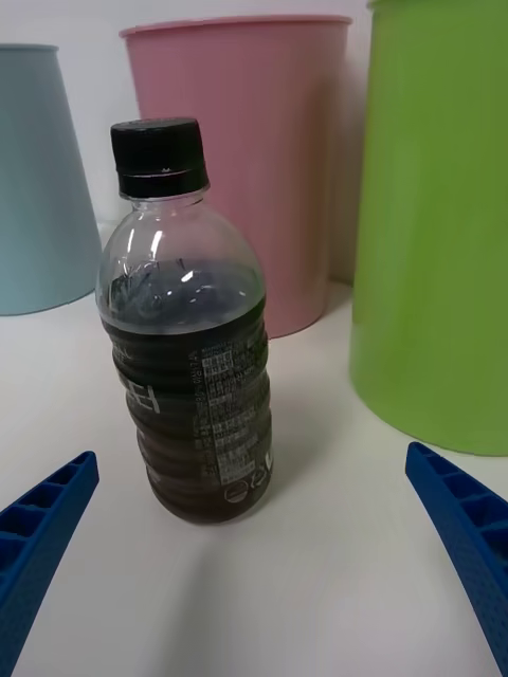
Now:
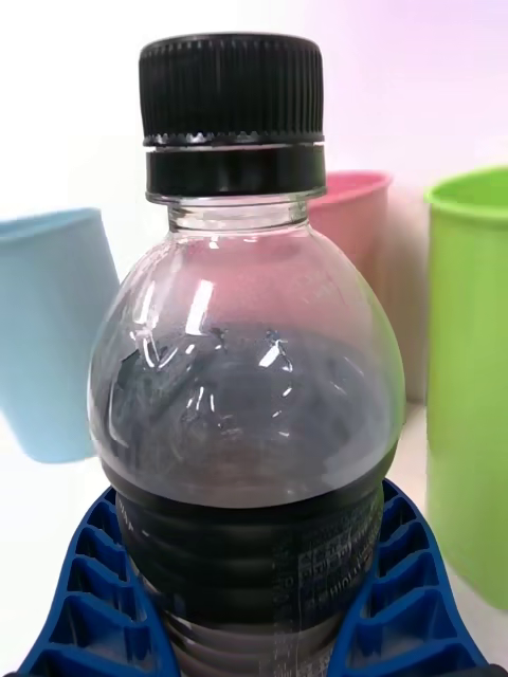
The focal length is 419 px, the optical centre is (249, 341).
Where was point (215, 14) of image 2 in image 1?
out of view
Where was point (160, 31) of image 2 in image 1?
out of view
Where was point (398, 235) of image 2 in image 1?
[359, 106]
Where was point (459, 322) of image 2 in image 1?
[385, 130]
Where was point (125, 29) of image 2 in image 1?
out of view
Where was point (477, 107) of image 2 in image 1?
out of view
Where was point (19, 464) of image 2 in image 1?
out of view
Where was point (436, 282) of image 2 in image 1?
[370, 98]
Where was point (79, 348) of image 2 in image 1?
[30, 196]
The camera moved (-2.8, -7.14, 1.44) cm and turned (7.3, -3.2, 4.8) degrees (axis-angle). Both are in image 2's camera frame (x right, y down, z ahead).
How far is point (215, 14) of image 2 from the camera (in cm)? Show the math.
In image 1: out of view, so can't triangulate
Depth by eye ≈ 35.9 cm
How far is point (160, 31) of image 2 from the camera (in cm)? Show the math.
In image 1: out of view, so can't triangulate
Depth by eye ≈ 39.8 cm
